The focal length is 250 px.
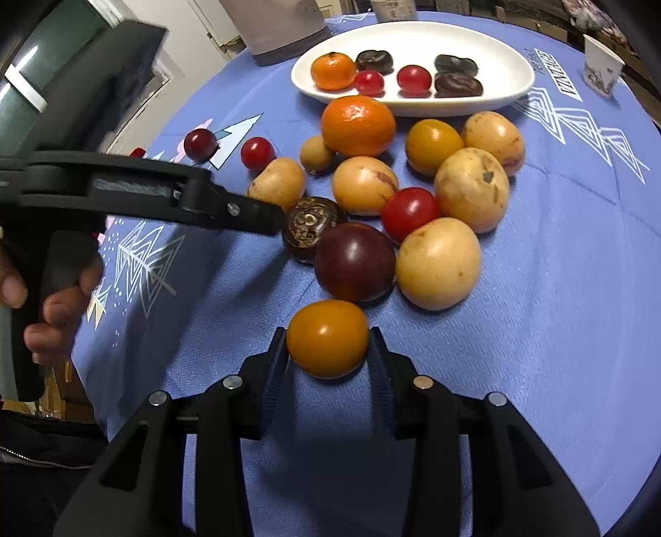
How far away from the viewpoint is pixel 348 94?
0.202 metres

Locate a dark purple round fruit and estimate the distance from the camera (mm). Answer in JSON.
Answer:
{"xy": [355, 261], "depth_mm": 114}

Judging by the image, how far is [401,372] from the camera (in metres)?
0.083

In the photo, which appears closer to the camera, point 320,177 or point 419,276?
point 419,276

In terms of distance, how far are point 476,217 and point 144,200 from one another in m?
0.141

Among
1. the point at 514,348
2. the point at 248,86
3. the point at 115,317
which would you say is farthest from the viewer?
the point at 248,86

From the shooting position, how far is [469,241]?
3.92 inches

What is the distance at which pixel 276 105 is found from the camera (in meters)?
0.250

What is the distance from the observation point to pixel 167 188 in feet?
0.237

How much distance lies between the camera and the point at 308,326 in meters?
0.104

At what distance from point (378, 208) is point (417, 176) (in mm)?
44

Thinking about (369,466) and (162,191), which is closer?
(162,191)

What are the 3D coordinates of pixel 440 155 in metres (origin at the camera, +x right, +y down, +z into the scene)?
(0.066, -0.068, 0.126)

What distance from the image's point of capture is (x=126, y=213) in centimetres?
6.3

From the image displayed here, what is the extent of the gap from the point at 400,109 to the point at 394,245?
0.334 feet

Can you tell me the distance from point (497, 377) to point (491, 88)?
247 millimetres

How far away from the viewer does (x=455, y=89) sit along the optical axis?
14.2 centimetres

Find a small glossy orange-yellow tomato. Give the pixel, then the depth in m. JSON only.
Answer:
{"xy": [326, 338], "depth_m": 0.101}

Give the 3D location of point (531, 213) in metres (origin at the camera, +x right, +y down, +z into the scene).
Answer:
(0.131, -0.037, 0.120)
